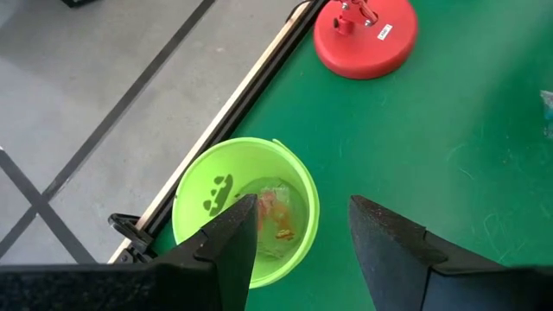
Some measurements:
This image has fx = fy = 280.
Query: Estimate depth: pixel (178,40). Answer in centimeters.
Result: 158.5 centimeters
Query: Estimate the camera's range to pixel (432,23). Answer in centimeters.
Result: 41.0 centimeters
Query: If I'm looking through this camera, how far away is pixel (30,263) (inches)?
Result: 55.3 inches
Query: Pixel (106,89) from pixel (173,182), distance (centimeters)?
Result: 151.2 centimeters
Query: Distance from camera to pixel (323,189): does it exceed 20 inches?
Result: nope
